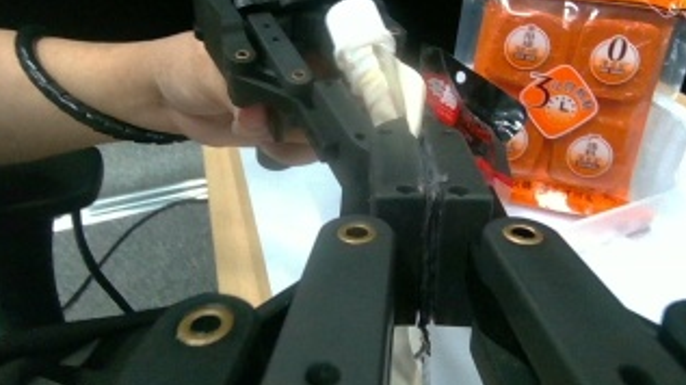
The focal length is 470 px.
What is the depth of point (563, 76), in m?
0.38
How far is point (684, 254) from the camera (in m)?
0.37
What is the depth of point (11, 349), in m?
0.34
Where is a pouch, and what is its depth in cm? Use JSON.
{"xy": [459, 107], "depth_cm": 32.2}
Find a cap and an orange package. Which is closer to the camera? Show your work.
Cap: at (358, 27), depth ~ 16.7 cm
Orange package: at (578, 63), depth ~ 37.9 cm
Compare the depths: 16.7 < 37.9
Closer to the camera: cap
